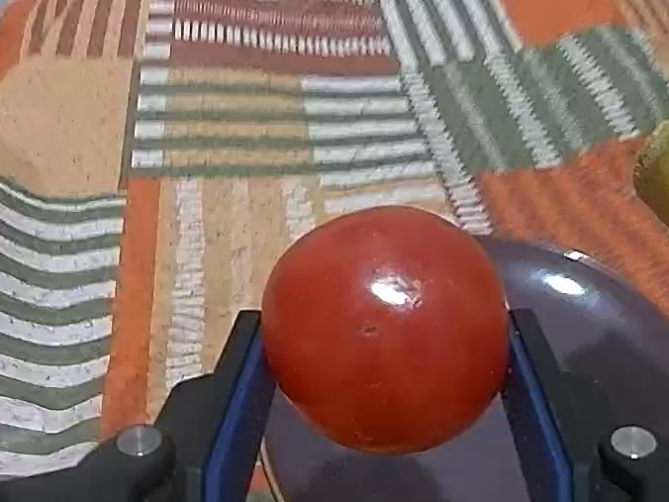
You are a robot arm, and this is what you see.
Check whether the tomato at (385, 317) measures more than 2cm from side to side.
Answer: yes
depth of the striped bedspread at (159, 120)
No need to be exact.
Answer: about 38cm
